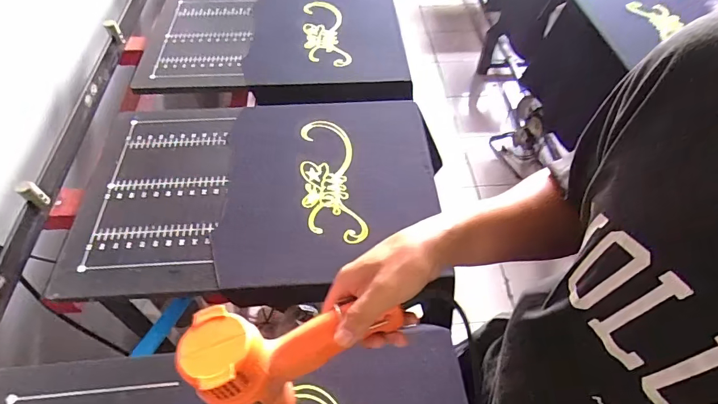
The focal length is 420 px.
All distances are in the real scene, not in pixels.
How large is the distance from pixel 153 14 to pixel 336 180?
0.933m

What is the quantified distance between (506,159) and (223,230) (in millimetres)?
1648

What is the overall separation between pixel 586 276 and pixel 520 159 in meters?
1.833

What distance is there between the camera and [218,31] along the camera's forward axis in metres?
1.074

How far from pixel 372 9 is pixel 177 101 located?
62.4 centimetres

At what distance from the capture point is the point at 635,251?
10.15 inches

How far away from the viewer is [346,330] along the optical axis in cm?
34.6

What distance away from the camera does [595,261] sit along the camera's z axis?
0.949 feet

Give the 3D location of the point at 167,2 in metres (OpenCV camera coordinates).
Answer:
(-0.559, -0.583, 1.232)

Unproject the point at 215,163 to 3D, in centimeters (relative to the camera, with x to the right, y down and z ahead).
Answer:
(-26.4, -7.1, 77.4)

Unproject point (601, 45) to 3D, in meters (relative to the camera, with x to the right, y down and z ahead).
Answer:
(0.841, -0.542, 1.458)

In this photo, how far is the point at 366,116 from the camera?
85.1cm

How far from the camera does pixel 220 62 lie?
38.33 inches

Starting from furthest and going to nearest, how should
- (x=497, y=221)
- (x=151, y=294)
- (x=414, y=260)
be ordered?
(x=151, y=294)
(x=497, y=221)
(x=414, y=260)

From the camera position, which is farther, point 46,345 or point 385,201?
point 46,345

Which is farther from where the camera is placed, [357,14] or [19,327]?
[357,14]

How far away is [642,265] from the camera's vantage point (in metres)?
0.255

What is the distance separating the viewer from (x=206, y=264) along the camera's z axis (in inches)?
25.48

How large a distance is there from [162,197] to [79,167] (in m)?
0.270

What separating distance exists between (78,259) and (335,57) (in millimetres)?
665

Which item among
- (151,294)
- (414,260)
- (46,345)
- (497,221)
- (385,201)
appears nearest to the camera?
(414,260)

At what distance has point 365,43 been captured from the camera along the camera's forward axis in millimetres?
1082

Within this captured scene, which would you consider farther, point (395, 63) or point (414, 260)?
point (395, 63)
